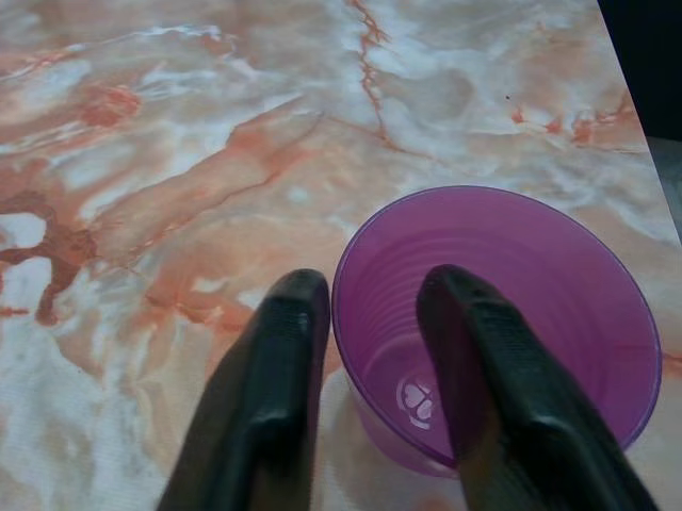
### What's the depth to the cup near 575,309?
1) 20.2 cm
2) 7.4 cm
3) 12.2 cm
3) 12.2 cm

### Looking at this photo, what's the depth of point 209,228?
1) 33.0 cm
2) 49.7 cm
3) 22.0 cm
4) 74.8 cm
3) 22.0 cm

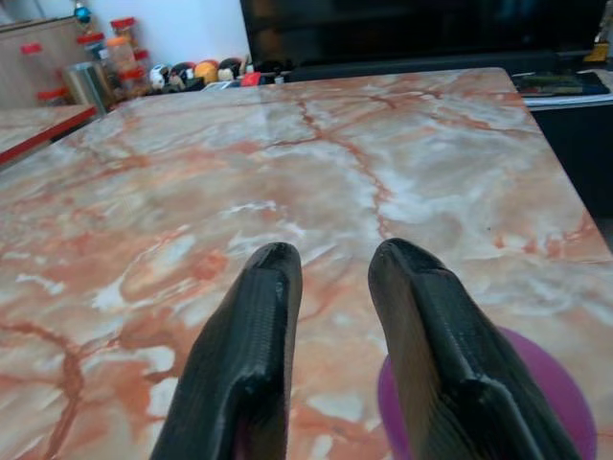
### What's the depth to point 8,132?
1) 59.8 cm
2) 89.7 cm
2) 89.7 cm

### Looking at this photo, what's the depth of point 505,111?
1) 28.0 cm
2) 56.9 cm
2) 56.9 cm

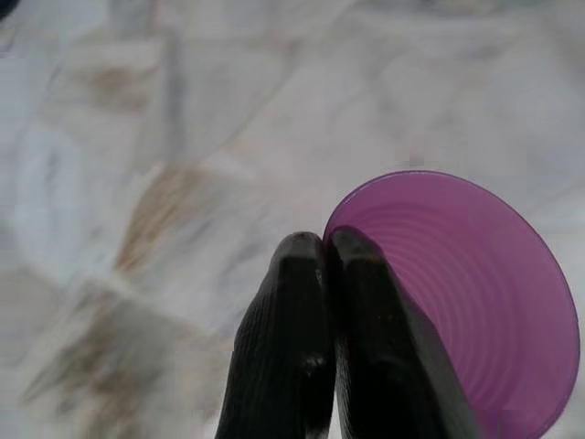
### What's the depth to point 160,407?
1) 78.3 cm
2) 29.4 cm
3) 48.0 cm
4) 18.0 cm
1) 78.3 cm

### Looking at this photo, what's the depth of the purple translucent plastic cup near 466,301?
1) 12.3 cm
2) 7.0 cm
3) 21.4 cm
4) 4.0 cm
1) 12.3 cm

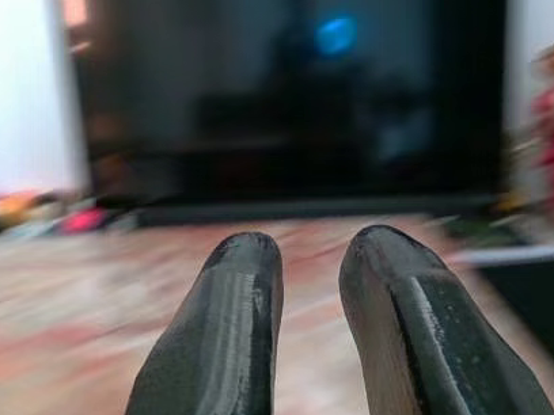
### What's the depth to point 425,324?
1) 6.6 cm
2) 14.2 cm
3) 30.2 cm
1) 6.6 cm

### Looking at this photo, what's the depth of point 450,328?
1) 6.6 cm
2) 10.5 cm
1) 6.6 cm

